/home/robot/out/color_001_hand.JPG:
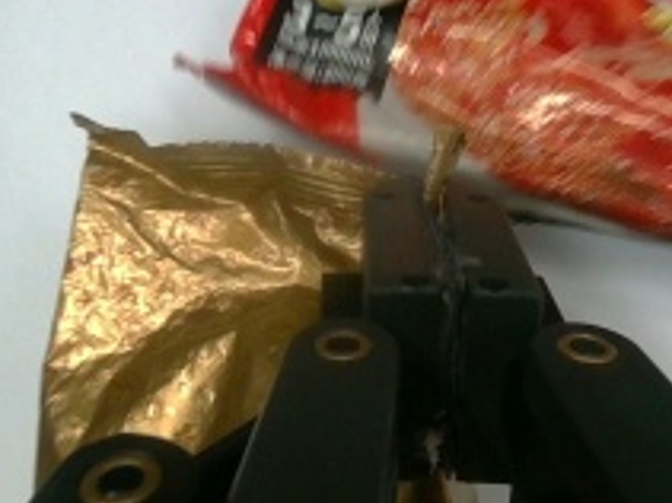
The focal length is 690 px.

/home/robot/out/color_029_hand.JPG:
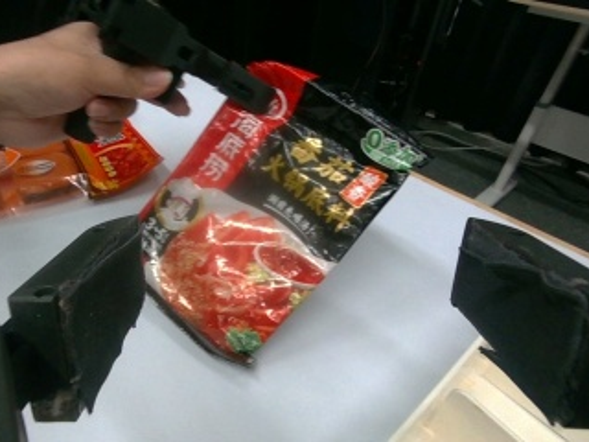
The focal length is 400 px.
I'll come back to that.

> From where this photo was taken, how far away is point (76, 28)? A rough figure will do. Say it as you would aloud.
Two hundred fifty-seven millimetres
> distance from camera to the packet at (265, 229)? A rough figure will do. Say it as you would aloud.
Two hundred eighty-nine millimetres
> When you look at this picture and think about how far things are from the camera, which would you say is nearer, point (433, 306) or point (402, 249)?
Point (433, 306)
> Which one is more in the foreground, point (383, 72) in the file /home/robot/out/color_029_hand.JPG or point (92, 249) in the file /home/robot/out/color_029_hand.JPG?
Point (92, 249) in the file /home/robot/out/color_029_hand.JPG
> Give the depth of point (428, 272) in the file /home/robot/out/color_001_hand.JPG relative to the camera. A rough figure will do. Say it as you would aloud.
Eighty-four millimetres
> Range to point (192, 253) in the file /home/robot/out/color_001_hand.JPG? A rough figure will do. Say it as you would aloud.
One hundred twenty-three millimetres
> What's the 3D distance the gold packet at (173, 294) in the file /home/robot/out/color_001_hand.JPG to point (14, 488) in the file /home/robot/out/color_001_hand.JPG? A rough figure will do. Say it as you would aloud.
Eighty millimetres
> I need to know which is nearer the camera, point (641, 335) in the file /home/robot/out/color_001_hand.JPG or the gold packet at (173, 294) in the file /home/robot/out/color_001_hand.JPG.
The gold packet at (173, 294) in the file /home/robot/out/color_001_hand.JPG
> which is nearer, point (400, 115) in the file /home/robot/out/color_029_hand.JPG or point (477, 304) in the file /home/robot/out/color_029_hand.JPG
Point (477, 304) in the file /home/robot/out/color_029_hand.JPG
